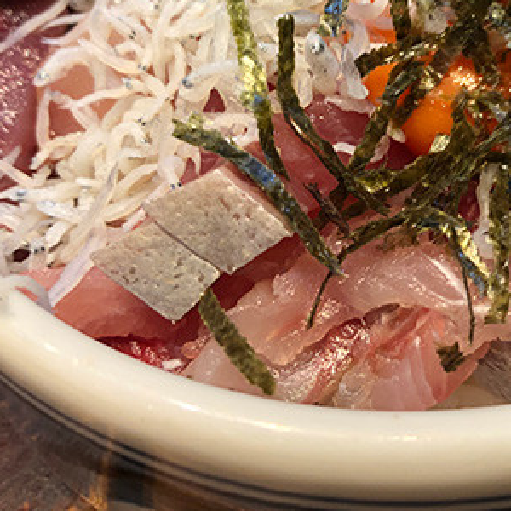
(1) Who's farther from the camera here, the pink sashimi slice at column 356, row 363 or the point at column 143, row 89?
Solution: The point at column 143, row 89.
(2) What distance is the sliced raw tuna at column 2, row 80 from the camera at?
Solution: 205 millimeters.
(3) Distance between the pink sashimi slice at column 356, row 363 and the sliced raw tuna at column 2, row 80 please
Solution: 78 millimeters.
